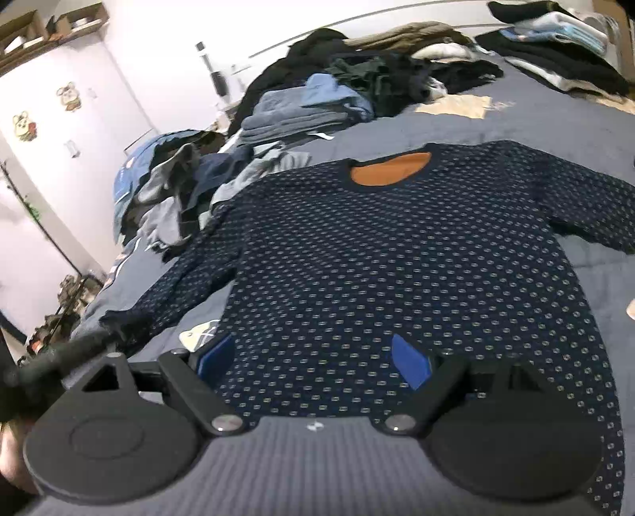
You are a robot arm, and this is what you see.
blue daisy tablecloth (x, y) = Not in frame.
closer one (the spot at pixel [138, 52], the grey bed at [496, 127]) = The grey bed at [496, 127].
